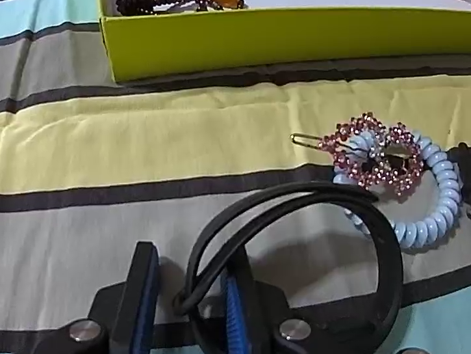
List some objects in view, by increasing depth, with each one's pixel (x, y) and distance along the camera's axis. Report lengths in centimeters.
light blue coil hair tie: [423, 233]; 12.0 cm
pink beaded hair clip: [370, 153]; 13.1 cm

